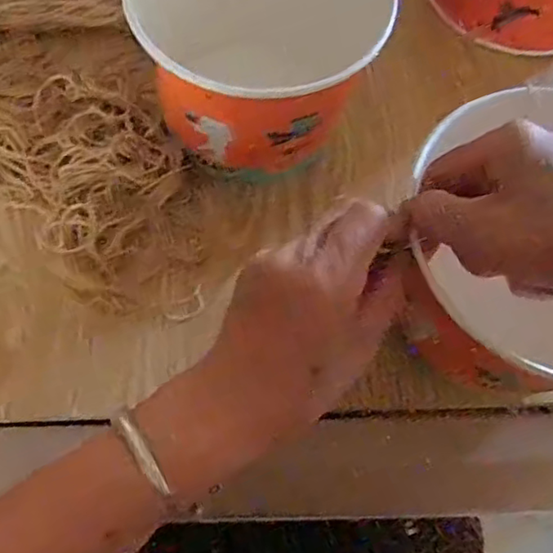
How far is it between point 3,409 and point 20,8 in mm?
317

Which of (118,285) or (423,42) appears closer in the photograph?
(118,285)

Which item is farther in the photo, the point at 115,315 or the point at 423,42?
the point at 423,42

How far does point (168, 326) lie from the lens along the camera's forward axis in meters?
0.423

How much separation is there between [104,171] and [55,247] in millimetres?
64

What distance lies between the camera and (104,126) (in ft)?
1.432

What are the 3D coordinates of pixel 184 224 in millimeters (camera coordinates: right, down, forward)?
(-68, -39, 441)

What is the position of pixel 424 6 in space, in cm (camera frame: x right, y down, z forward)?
(12.6, -23.2, 52.1)

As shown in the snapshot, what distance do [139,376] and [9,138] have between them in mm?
200

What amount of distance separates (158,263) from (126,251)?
0.025 meters

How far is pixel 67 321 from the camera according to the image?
0.413 m

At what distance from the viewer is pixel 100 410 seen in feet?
1.311

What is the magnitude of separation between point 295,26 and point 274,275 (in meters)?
0.247

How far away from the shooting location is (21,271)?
427mm

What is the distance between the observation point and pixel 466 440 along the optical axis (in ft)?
1.436

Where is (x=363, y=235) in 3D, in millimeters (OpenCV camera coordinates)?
(38, -19, 274)

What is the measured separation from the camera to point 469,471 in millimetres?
443

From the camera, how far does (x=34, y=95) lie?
0.443 m

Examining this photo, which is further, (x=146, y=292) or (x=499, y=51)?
(x=499, y=51)

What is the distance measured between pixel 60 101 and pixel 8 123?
4.2 centimetres

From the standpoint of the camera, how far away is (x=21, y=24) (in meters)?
0.472
